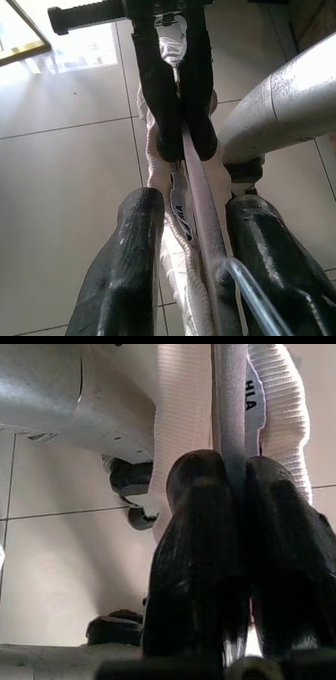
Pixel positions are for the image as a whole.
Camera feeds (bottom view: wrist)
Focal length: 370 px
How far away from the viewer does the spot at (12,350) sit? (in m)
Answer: 0.252
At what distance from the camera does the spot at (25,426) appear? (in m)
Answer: 0.301
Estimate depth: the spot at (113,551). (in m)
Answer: 0.814
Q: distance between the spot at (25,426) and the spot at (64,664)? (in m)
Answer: 0.187
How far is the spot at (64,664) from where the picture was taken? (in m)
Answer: 0.291
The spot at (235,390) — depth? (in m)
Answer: 0.076
